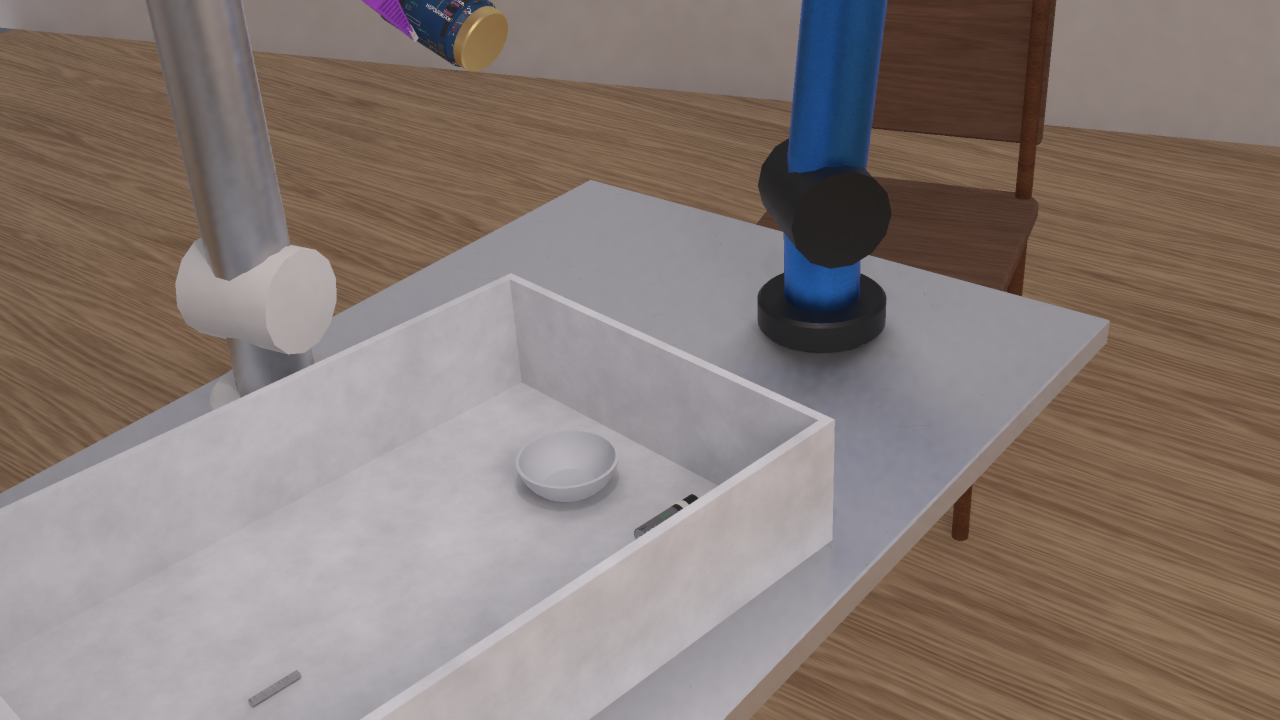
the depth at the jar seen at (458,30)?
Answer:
1.44 meters
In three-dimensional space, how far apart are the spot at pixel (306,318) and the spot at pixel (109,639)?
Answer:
0.35 meters
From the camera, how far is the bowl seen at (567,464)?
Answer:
1.26 meters
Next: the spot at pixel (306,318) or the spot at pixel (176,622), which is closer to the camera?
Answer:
the spot at pixel (176,622)
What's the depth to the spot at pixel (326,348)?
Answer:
1.49 meters
